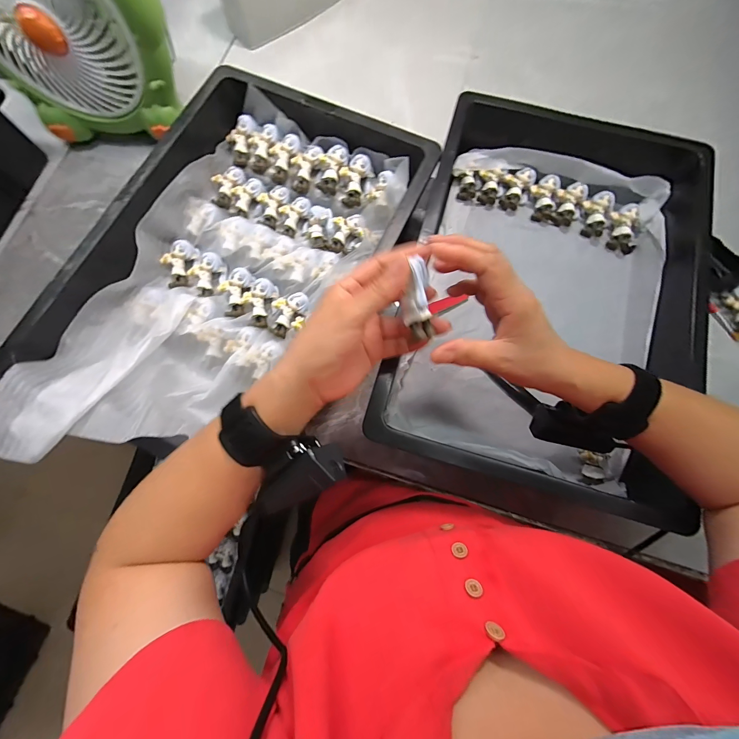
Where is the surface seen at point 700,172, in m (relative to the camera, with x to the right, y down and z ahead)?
(0.380, -0.227, 0.363)

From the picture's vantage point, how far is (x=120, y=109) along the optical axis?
42.6cm

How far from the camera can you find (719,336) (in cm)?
40.4

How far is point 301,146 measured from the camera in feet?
1.364

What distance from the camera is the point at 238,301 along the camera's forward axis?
39.1 centimetres

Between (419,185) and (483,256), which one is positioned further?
(419,185)

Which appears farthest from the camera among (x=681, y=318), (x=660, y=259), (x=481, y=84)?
(x=481, y=84)

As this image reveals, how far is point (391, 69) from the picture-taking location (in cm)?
53.7

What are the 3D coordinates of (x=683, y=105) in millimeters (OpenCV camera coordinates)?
(456, -383, 459)

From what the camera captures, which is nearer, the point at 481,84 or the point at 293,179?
the point at 293,179

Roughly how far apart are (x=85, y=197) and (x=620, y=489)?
794 millimetres

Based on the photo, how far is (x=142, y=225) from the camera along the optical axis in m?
0.373

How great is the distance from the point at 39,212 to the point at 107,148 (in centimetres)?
13.7

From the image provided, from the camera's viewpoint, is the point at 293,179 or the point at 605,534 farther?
the point at 293,179

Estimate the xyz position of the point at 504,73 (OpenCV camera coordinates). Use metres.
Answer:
(0.221, -0.485, 0.517)

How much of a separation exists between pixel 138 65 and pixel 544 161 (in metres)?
0.564

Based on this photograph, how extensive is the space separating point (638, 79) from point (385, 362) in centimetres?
63.5

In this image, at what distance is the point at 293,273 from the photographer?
0.401 metres

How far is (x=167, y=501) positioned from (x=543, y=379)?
0.292 meters

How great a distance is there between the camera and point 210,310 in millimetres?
387

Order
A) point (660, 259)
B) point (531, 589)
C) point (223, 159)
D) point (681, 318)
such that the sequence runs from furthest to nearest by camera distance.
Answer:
point (223, 159) > point (660, 259) > point (681, 318) > point (531, 589)

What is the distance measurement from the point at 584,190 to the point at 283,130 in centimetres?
41.2

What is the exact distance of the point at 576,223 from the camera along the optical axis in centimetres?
44.1
